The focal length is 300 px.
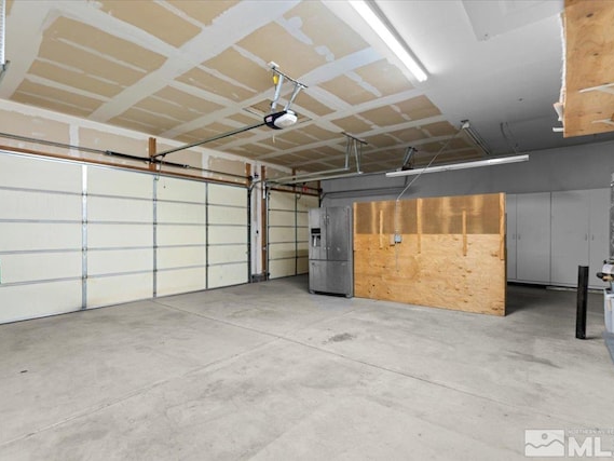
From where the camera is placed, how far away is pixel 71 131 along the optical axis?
4.98m

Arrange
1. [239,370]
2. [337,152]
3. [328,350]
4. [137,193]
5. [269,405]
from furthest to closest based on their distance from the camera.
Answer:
[337,152] > [137,193] > [328,350] > [239,370] > [269,405]

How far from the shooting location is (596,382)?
109 inches

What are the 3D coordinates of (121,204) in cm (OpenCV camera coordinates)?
(-357, -50, 567)

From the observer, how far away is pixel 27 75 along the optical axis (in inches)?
143

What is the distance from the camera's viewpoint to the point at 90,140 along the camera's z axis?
17.1 ft

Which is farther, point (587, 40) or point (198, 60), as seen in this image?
point (198, 60)

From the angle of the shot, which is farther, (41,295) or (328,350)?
(41,295)

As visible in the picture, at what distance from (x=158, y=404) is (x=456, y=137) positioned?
683cm

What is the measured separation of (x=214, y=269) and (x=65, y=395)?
4.97 metres

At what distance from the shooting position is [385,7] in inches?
105

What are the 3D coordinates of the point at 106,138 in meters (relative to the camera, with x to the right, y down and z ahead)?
(-3.69, -1.68, 5.41)

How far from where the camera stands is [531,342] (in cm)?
373

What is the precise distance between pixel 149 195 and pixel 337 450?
19.0 feet

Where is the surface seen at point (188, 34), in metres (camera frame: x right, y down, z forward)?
(-1.17, -1.94, 2.95)

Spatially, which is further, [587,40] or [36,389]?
[36,389]

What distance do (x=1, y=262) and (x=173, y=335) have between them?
295 centimetres

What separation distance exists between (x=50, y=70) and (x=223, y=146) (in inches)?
140

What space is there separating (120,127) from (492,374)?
6690 millimetres

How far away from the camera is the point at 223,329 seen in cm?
412

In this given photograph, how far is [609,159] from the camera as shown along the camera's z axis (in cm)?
682

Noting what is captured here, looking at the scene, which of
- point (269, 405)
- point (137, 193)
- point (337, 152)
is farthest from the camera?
point (337, 152)

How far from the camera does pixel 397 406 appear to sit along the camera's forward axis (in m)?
2.33
